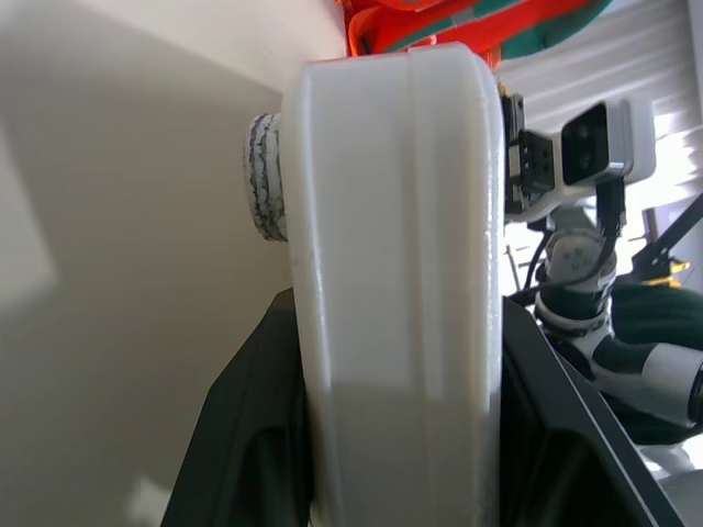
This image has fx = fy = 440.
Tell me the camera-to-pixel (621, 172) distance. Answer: roughly 23.8 centimeters
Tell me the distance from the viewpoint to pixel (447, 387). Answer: roughly 6.0 centimeters
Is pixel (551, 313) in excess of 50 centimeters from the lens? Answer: no
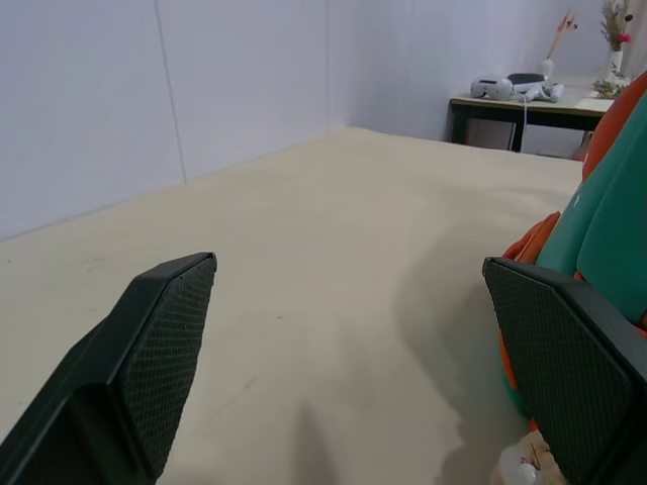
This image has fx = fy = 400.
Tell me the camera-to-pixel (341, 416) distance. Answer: roughly 20.1 centimeters
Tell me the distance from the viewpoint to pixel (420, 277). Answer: roughly 31.7 centimeters
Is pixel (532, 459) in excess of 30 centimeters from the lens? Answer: no
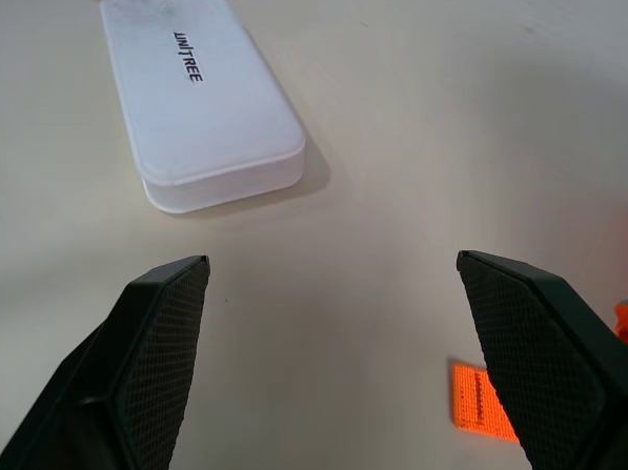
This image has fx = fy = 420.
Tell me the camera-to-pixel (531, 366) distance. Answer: roughly 7.2 centimeters
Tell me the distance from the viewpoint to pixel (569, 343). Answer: roughly 6.3 centimeters
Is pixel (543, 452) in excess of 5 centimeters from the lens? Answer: yes
